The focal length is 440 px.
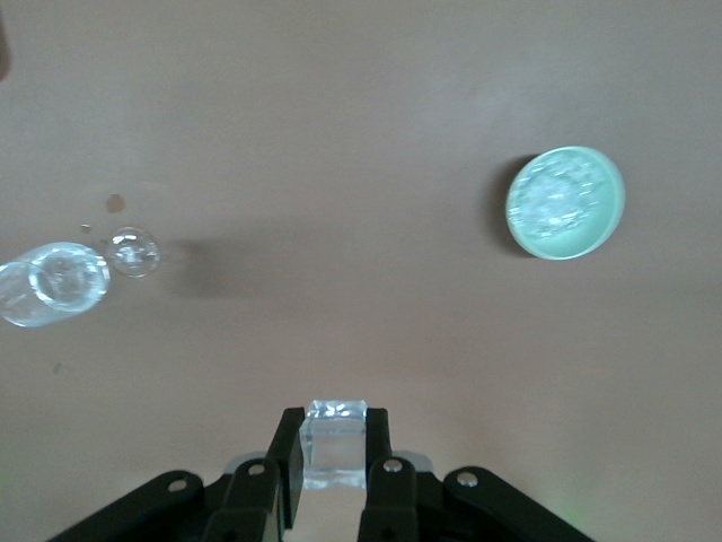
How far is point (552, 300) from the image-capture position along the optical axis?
0.60 meters

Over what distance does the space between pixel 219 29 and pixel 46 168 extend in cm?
28.9

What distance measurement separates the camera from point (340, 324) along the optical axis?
616 millimetres

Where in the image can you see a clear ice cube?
[335, 443]

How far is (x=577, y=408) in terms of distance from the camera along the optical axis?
0.65 m

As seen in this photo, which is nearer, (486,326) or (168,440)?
(486,326)

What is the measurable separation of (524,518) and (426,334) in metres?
0.53

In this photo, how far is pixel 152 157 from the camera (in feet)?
1.84

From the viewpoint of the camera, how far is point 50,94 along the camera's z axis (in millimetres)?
542

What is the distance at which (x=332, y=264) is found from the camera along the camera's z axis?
0.59m

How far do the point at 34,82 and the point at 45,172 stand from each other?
108 mm

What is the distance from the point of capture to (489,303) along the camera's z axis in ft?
1.99

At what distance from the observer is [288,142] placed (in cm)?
55.6

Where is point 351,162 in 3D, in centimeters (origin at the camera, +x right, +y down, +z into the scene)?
(-1.6, -14.2, 56.1)

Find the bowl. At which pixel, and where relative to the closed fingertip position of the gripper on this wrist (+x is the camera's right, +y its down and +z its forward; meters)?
[526, 233], offset (0.218, -0.110, 0.390)

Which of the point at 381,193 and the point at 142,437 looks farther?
the point at 142,437

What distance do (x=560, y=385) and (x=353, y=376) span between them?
0.996ft

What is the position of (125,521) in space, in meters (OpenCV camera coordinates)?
(-0.052, 0.054, 0.095)

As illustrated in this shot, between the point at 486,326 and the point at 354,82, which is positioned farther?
the point at 486,326
